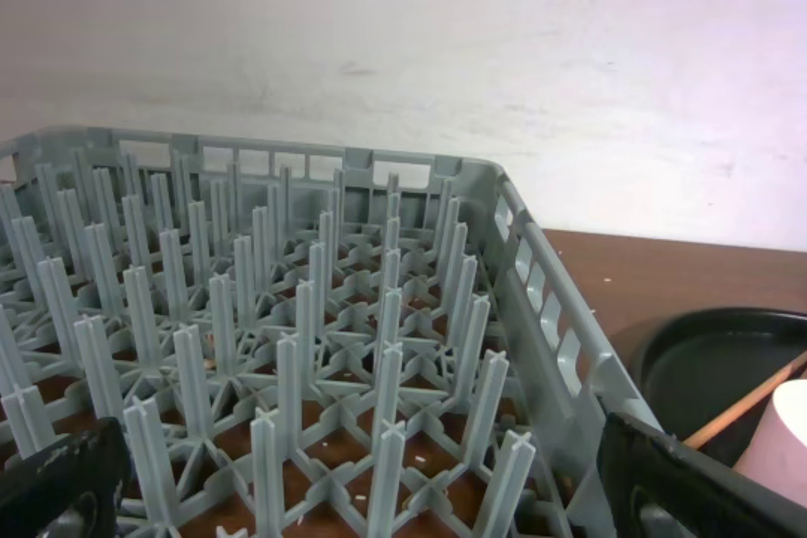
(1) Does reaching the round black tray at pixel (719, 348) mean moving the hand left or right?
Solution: Right
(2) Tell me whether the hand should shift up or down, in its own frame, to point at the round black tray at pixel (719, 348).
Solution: Down
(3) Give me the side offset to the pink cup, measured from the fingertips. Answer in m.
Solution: 0.193 meters right
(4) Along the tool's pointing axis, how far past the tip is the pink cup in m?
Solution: About 0.088 meters
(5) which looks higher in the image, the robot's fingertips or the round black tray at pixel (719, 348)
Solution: The round black tray at pixel (719, 348)
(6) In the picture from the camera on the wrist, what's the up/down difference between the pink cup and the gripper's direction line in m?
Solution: 0.100 meters down
